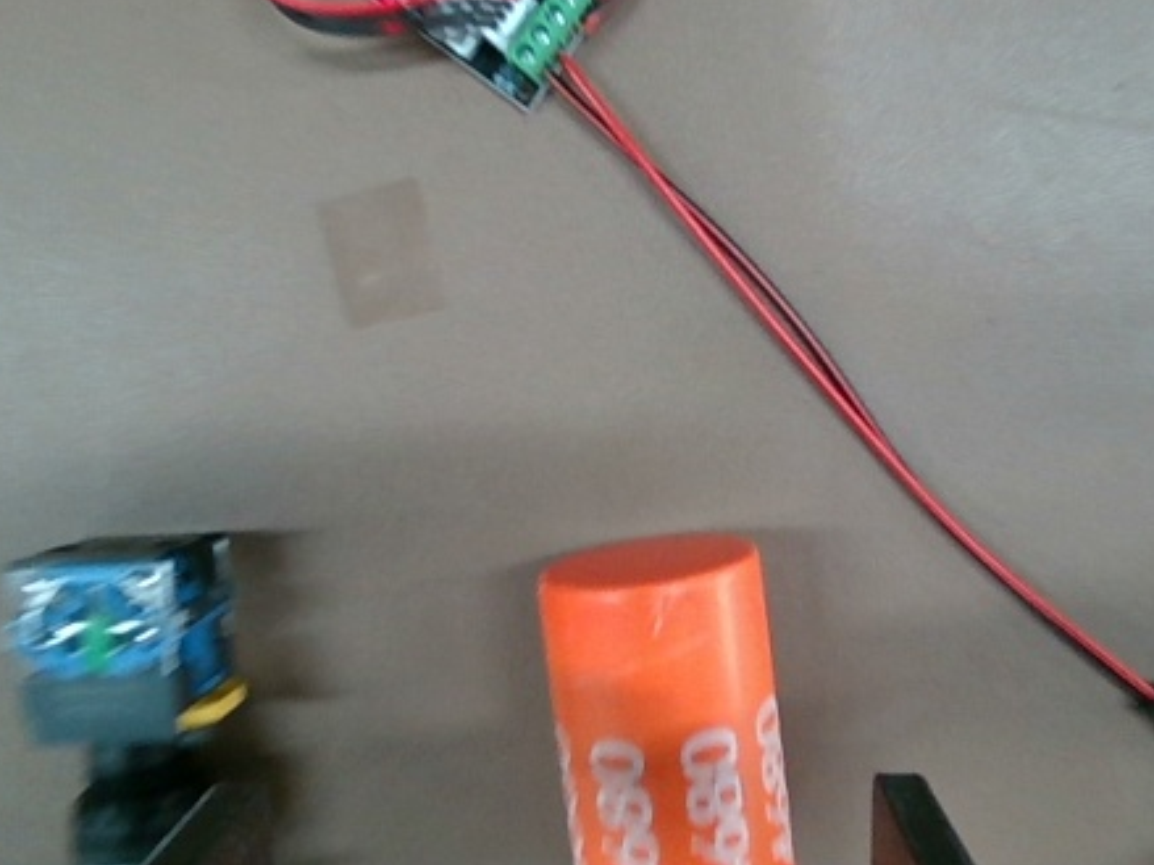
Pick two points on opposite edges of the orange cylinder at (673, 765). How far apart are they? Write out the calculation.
Actual span ≈ 4.3 cm
Opposite edges: (562, 779), (782, 752)
Span in the image = sqrt((782 - 562)^2 + (779 - 752)^2) = 222 px
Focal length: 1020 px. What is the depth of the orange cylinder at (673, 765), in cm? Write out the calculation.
Depth = focal length * actual span / span in the image = 1020 * 4.3 / 222 = 19.8 cm
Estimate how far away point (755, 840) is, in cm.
19.3
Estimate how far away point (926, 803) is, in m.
0.137
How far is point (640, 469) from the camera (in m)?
0.230
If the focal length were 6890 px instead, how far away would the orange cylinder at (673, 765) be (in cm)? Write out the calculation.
Depth = focal length * actual span / span in the image = 6890 * 4.3 / 222 = 133.5 cm
